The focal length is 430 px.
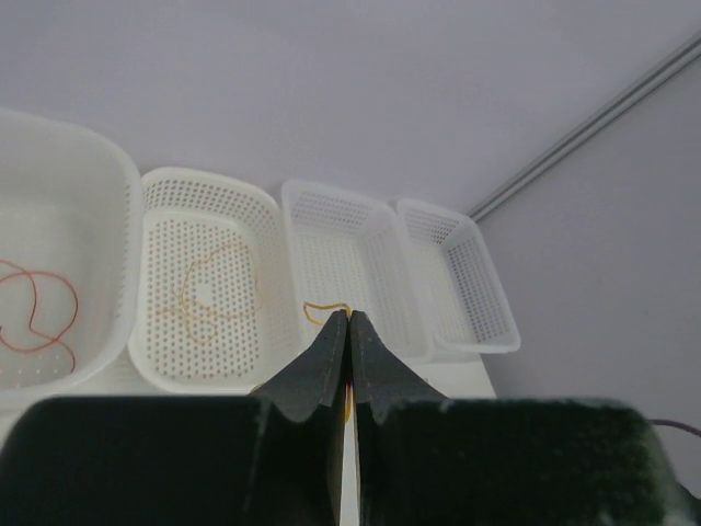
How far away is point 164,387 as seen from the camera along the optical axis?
0.510m

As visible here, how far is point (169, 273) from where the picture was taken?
674mm

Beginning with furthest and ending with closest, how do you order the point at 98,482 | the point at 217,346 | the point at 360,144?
the point at 360,144
the point at 217,346
the point at 98,482

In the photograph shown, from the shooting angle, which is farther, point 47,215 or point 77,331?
point 47,215

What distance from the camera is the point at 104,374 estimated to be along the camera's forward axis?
0.564 meters

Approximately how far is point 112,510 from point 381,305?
0.841m

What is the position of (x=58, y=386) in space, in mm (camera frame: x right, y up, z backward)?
(-264, -107, -405)

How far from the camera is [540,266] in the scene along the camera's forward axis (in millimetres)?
953

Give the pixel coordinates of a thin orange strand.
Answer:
(324, 306)

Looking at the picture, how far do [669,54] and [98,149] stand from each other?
37.48 inches

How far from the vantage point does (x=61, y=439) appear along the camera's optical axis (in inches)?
1.26

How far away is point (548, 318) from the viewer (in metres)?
0.930

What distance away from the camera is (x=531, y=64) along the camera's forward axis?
68.7 cm

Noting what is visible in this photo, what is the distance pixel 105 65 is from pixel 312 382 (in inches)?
22.65

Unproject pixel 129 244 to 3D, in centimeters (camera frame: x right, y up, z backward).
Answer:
(-24.8, 3.3, -50.7)

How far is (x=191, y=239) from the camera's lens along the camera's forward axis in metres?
0.725

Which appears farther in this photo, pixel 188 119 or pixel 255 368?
pixel 255 368

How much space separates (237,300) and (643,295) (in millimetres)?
743
